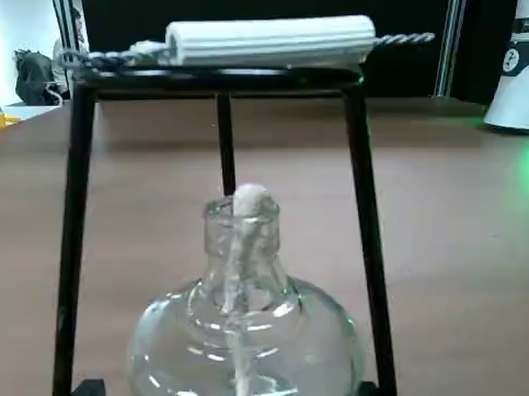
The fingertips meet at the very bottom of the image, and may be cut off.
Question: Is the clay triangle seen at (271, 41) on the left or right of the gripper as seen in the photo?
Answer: Right.

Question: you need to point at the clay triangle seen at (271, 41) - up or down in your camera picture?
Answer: Up.

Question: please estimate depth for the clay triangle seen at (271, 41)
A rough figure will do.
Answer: 10 cm.

